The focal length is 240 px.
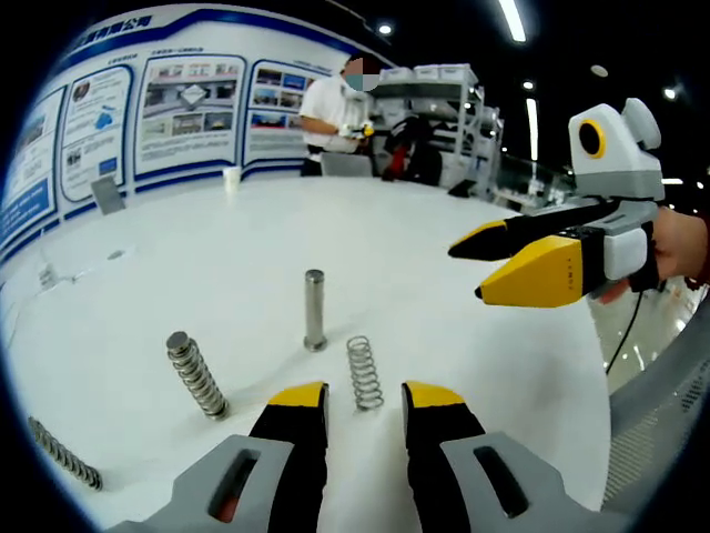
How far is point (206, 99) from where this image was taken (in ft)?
4.056

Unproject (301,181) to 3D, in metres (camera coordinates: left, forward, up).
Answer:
(0.270, 0.984, 0.409)

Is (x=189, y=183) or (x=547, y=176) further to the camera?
(x=547, y=176)

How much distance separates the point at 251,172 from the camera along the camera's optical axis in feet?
6.337

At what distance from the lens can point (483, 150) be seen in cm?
260.0

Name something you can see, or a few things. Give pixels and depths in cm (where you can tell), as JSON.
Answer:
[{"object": "loose silver coiled-wire spring", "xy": [363, 372]}, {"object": "white table", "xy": [223, 255], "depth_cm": 26.9}]

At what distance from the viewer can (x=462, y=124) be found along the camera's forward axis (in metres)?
1.589

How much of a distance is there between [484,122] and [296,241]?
3.500 meters

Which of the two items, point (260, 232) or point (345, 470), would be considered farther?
point (260, 232)

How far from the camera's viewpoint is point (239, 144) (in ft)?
5.581

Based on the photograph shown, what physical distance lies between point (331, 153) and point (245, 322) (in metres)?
1.331

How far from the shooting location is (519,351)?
0.549 ft

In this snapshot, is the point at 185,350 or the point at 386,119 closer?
the point at 185,350

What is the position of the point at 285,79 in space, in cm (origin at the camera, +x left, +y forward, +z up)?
(74.3, 165.2, 190.0)

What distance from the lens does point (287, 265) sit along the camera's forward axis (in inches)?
10.41

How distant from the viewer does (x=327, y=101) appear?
1098 mm

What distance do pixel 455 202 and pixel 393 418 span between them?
1.006 meters

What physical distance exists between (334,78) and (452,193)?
1005 millimetres
